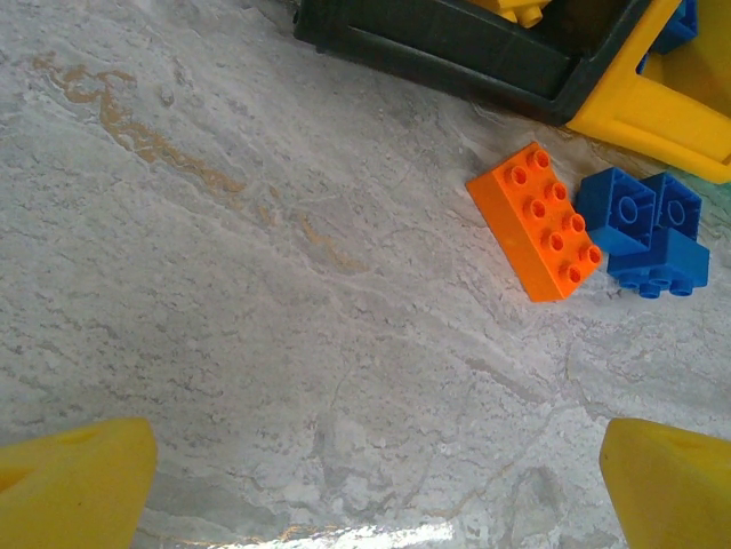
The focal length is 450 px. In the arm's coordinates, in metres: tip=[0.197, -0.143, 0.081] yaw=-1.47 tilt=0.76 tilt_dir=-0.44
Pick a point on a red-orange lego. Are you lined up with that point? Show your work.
Red-orange lego: at (521, 199)
Where the gripper would land if it went straight down: (289, 410)
Gap right in the image ≈ 0.089 m
Gap up in the image ≈ 0.083 m
Image right, in the arm's axes = (cos(yaw), sin(yaw)) = (cos(-1.47), sin(-1.47)) = (0.101, -0.995)
Image up, in the arm's axes = (-sin(yaw), cos(yaw)) = (0.995, 0.101)
Move = gap right × image right + gap up × image up = 0.089 × (0.101, -0.995) + 0.083 × (0.995, 0.101) = (0.092, -0.080) m
New position = tip + move = (0.197, -0.143) + (0.092, -0.080) = (0.289, -0.223) m
Length of the move = √(0.092² + (-0.080)²) = 0.122 m
Lined up (within 0.02 m)? 0.122 ≥ 0.02, so no
